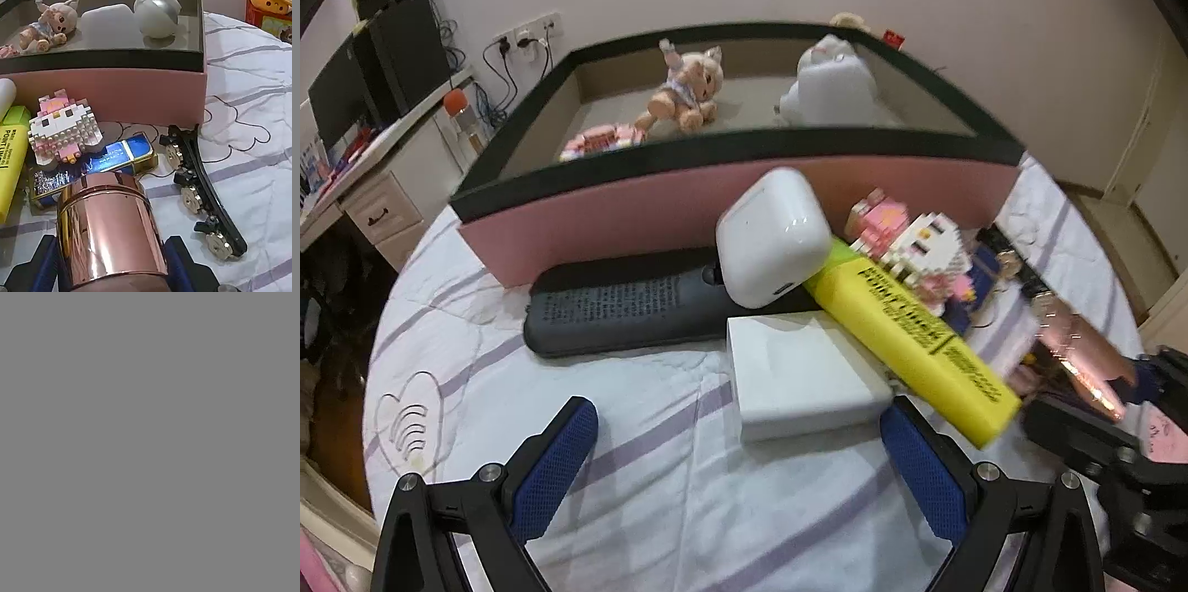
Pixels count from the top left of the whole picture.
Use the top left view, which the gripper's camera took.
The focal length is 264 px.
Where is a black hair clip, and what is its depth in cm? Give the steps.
Pixel: (197, 183)
Edges: (182, 201), (214, 188)
Size in the image = √((214 − 182)² + (201 − 188)²) = 35 px
True size ≈ 1.9 cm
Distance from the camera = focal length × true size / size in the image = 264 × 1.9 / 35 = 14.3 cm
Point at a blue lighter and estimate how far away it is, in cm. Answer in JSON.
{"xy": [124, 153], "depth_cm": 15.7}
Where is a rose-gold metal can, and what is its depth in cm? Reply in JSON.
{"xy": [111, 238], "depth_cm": 9.6}
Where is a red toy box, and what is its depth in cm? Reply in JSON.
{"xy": [286, 29], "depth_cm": 65.9}
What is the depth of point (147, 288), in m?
0.093
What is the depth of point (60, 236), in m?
0.108
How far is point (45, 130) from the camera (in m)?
0.153
